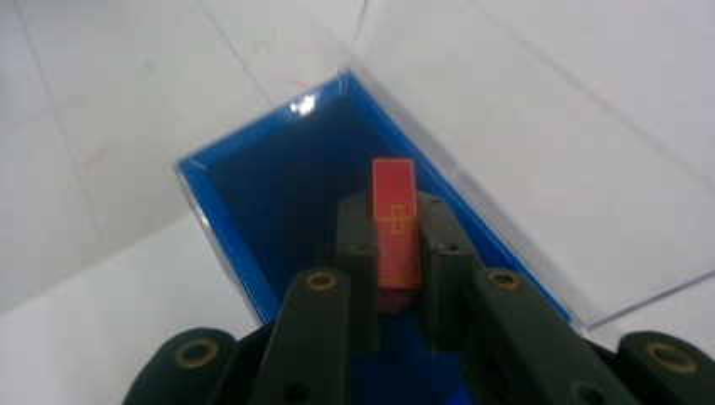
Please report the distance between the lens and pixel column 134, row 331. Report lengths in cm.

13.5cm

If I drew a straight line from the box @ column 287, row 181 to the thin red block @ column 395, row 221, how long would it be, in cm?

6.3cm

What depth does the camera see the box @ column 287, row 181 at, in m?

0.141m

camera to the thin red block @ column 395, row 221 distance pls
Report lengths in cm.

9.1cm

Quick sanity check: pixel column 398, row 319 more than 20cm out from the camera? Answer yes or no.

no

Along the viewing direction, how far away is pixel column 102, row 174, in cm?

16.5cm

